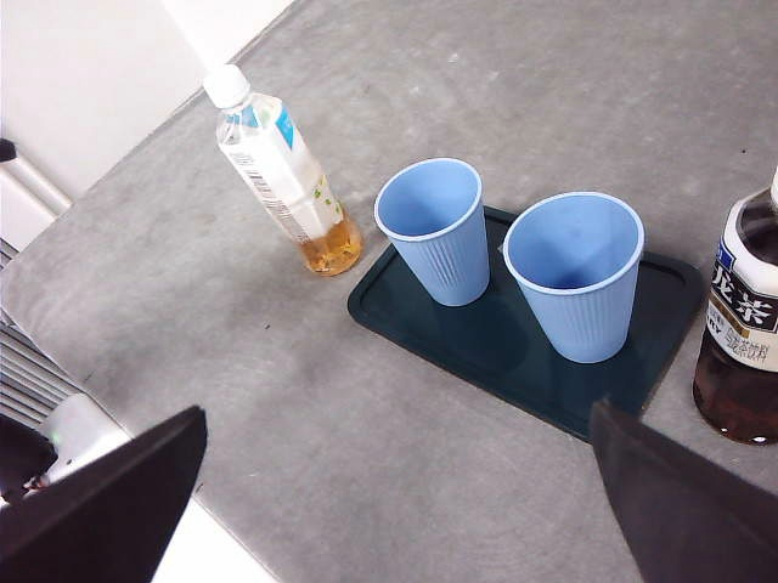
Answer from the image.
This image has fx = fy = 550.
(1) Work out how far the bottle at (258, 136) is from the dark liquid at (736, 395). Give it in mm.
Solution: 367 mm
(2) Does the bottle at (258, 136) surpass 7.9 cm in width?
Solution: no
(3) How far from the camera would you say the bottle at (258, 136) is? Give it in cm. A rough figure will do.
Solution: 43 cm
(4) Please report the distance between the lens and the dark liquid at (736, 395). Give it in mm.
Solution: 308 mm
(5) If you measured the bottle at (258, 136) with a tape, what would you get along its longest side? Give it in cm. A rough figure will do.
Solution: 21 cm
